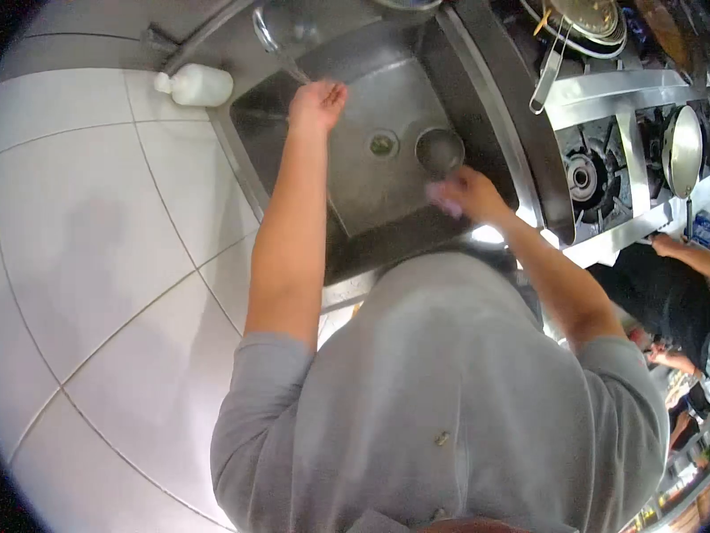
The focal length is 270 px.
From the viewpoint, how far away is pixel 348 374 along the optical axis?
0.822ft

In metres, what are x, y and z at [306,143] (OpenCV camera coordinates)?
(-0.078, -0.190, 0.391)

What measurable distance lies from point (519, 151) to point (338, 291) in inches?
20.53

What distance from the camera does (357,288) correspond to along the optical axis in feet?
2.127

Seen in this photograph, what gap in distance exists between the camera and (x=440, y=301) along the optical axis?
0.998ft

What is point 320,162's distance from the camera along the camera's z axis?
0.403 m

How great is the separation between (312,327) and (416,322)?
5.43 inches

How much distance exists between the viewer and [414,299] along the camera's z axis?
0.325m

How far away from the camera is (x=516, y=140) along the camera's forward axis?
438 mm

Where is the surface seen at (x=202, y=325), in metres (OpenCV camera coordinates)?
(-0.237, 0.091, 0.369)

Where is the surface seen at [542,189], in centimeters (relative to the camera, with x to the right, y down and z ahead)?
(39.8, -16.5, 46.4)

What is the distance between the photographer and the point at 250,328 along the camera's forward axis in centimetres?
31.5

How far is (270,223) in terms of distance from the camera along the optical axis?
1.166ft

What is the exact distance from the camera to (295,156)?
38.2cm
